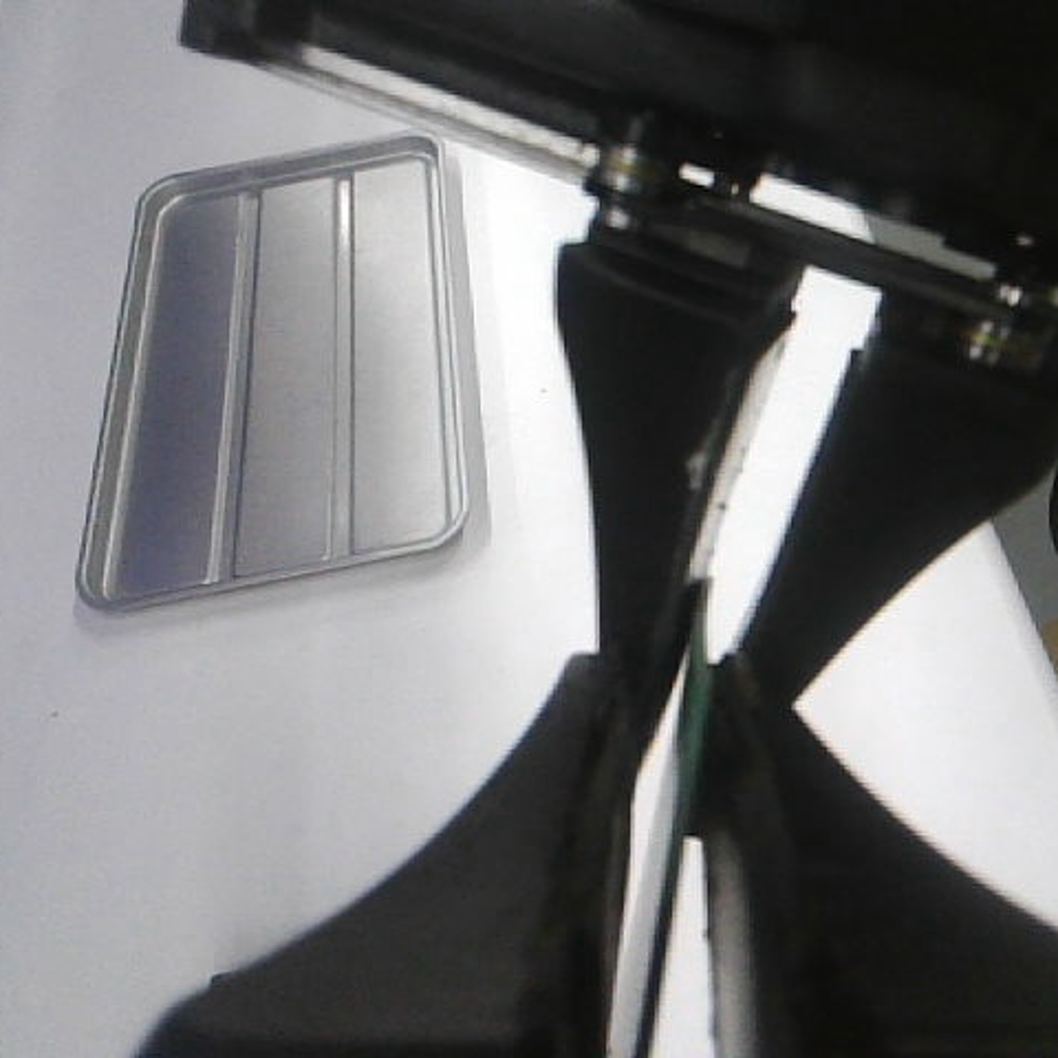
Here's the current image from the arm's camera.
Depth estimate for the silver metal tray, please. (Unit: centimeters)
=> ~42.9 centimetres
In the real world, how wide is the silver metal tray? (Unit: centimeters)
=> ~13.8 centimetres
